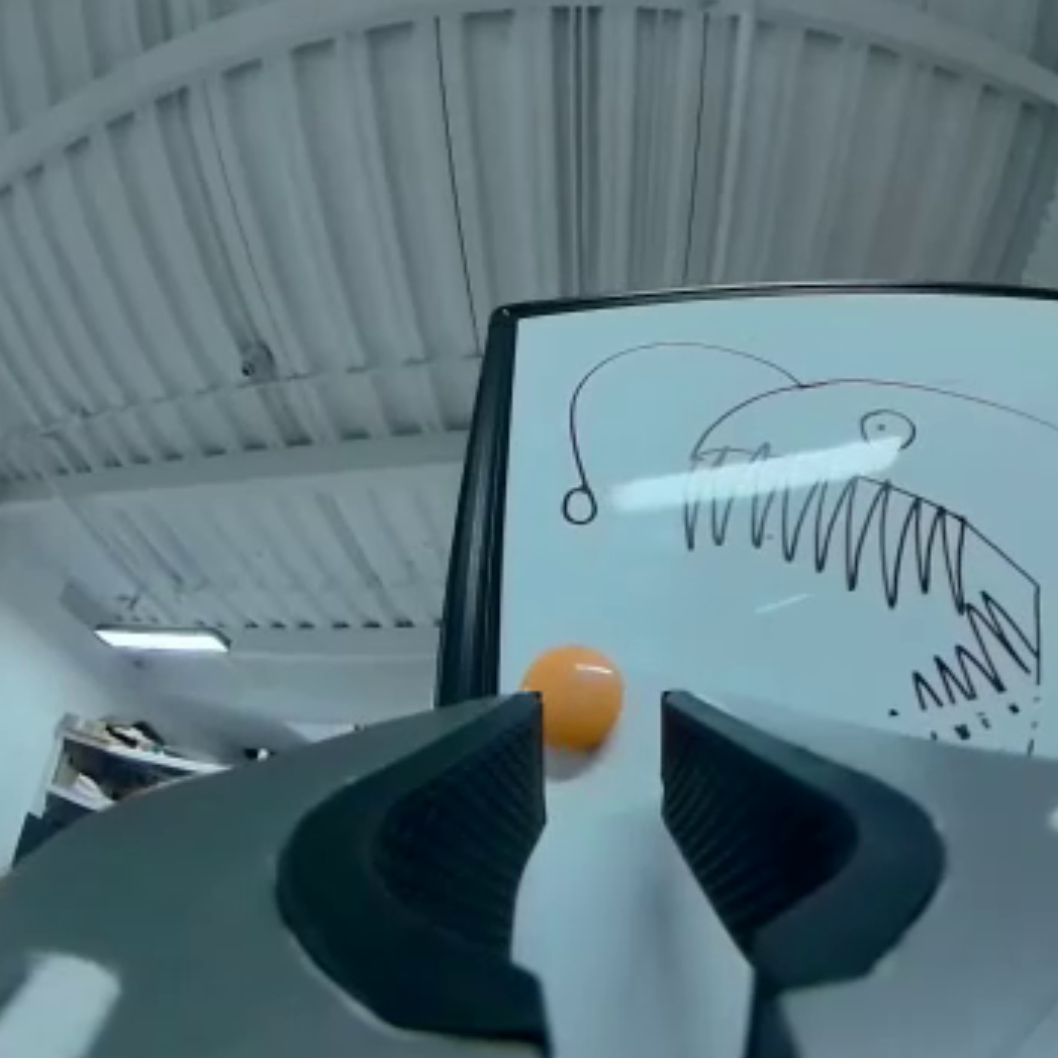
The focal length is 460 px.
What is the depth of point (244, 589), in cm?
239.6
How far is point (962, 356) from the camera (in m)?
0.250
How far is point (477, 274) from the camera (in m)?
1.407
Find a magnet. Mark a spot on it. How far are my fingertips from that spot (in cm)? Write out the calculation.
Where the fingertips would meet: pixel (622, 680), depth ≈ 11.0 cm
Magnet: pixel (571, 692), depth ≈ 12.1 cm
Ahead = object depth - fingertip depth = 12.1 - 11.0 = 1.1 cm
Right of the fingertips ≈ -1.3 cm
Down from the fingertips ≈ 0.9 cm
Distance = √(ahead² + right² + down²) = √(1.1² + (-1.3)² + 0.9²) = 1.9 cm
